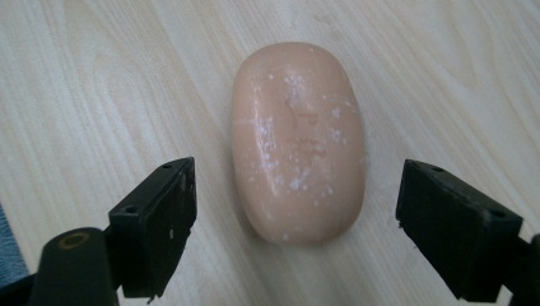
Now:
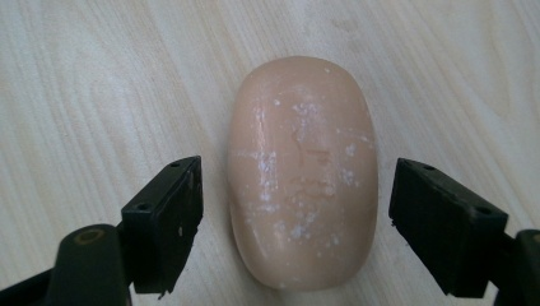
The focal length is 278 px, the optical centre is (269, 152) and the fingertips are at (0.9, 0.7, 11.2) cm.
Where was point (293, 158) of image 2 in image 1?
[287, 122]
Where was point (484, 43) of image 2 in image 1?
[447, 27]
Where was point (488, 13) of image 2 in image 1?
[447, 2]
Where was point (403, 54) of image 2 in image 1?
[377, 39]
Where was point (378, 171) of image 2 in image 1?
[365, 140]
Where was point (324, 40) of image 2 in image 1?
[308, 32]
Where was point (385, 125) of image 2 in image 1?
[367, 100]
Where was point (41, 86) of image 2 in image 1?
[65, 83]
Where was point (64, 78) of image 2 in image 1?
[85, 76]
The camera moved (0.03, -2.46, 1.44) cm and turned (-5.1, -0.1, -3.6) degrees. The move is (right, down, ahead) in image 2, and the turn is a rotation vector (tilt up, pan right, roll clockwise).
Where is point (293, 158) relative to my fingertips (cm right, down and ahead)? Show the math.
Same point in image 1: (287, 122)
Lens distortion: small
Without the rotation = (287, 122) rotated by (5.1, 0.1, 3.6) degrees = (290, 98)
Shift in y = 98 - 158 = -60 px
Pixels from centre = 98 - 152 = -54 px
Depth = (focal length × move down - pixels from centre × move ahead) / shift = (278 × (-2.46) - (-54) × 1.44) / (-60) = (-683.88 - (-77.76)) / (-60) = -606.12 / (-60) = 10.1 cm
Right of the camera = (x - centre x) × depth / focal length = (293 - 269) × 10.1 / 278 = 0.9 cm
Down from the camera = (y - centre y) × depth / focal length = (158 - 152) × 10.1 / 278 = 0.2 cm
Offset = (right, down, depth) - fingertips = (0.9, 0.2, 10.1) - (0.9, 0.7, 11.2) = (0.0, -0.5, -1.1) cm
Between the fingers? yes
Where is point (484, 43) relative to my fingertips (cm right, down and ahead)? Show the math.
Same point in image 1: (447, 27)
Lens distortion: small
Without the rotation = (447, 27) rotated by (5.1, 0.1, 3.6) degrees = (464, 8)
Shift in y = 8 - 43 = -35 px
Pixels from centre = 8 - 152 = -144 px
Depth = (focal length × move down - pixels from centre × move ahead) / shift = (278 × (-2.46) - (-144) × 1.44) / (-35) = (-683.88 - (-207.36)) / (-35) = -476.52 / (-35) = 13.6 cm
Right of the camera = (x - centre x) × depth / focal length = (484 - 269) × 13.6 / 278 = 10.5 cm
Down from the camera = (y - centre y) × depth / focal length = (43 - 152) × 13.6 / 278 = -5.3 cm
Offset = (right, down, depth) - fingertips = (10.5, -5.3, 13.6) - (0.9, 0.7, 11.2) = (9.6, -6.0, 2.4) cm
Between the fingers? no
